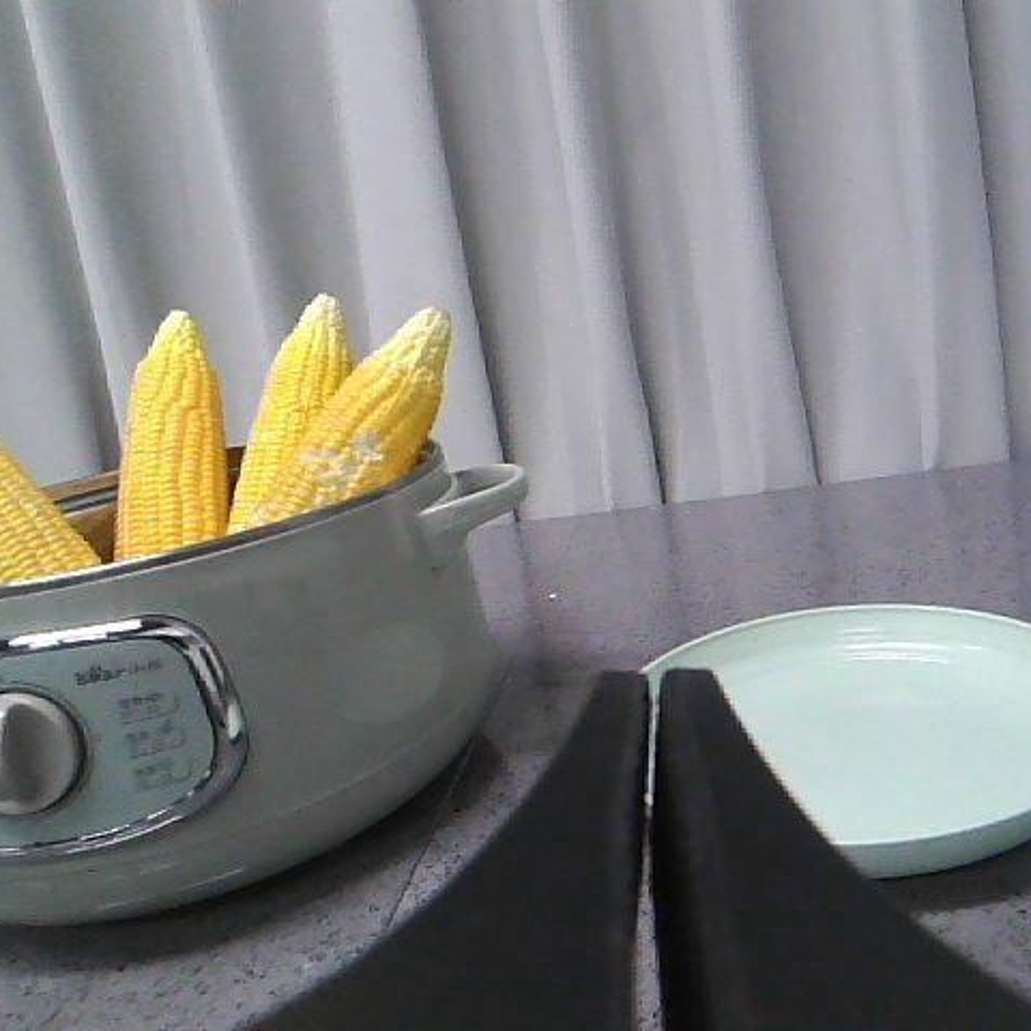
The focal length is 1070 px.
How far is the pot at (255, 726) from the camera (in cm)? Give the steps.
True size: about 12.0 cm
Edges: (199, 545), (298, 861)
Size in pixels = sqrt((298 - 199)^2 + (861 - 545)^2) = 331 px
Depth = focal length * true size / size in pixels = 1070 * 12.0 / 331 = 38.8 cm
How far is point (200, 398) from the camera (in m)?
0.535
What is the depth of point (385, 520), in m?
0.405
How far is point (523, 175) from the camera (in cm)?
84.0
